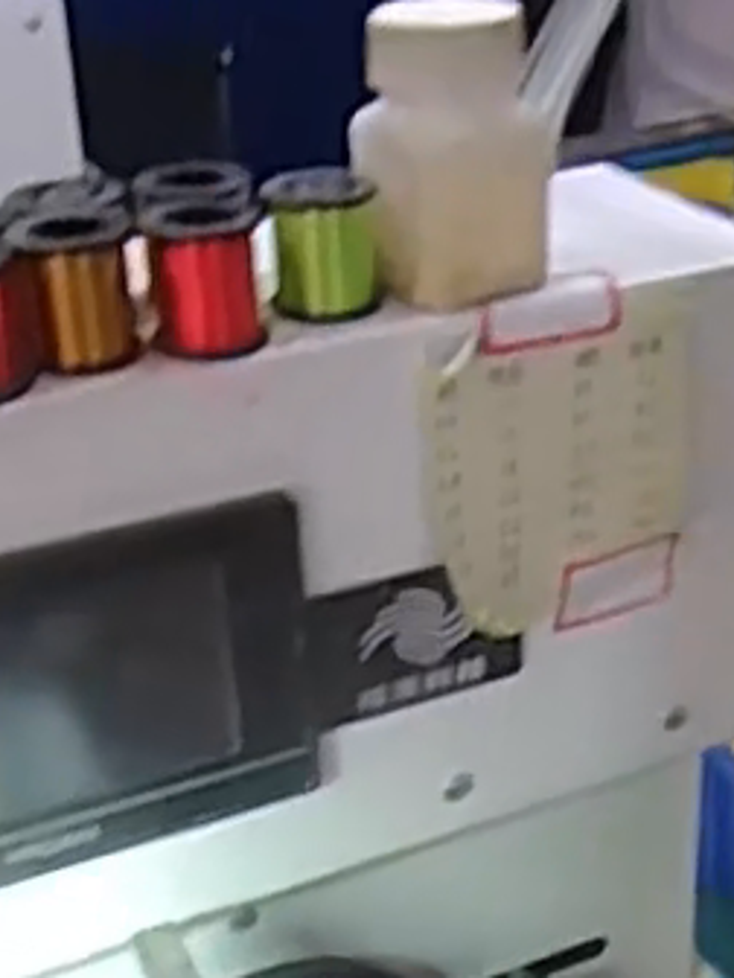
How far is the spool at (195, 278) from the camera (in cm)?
38.7
